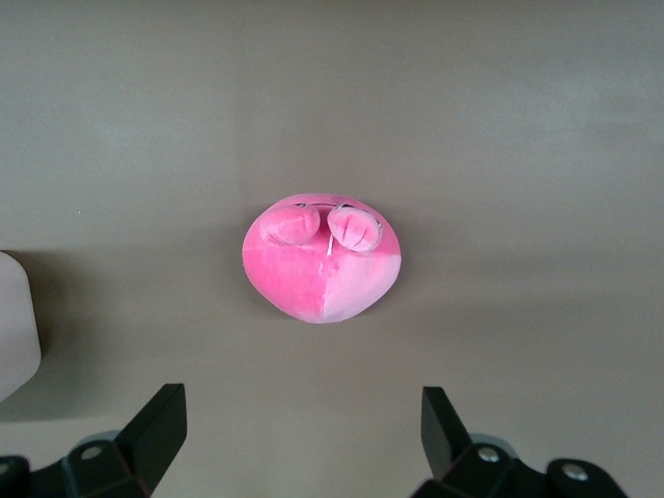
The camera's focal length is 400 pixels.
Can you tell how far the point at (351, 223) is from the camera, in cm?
37.1
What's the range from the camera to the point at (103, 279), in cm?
56.2
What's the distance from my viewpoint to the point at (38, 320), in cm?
57.2
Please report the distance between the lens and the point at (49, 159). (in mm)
532
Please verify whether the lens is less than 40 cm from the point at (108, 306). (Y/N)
N.
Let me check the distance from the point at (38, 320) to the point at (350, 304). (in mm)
462
